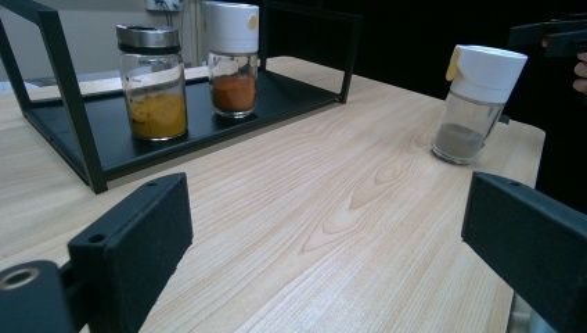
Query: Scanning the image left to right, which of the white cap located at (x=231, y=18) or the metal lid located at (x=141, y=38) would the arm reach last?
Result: The white cap
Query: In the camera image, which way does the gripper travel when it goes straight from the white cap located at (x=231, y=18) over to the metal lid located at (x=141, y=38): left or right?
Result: Left
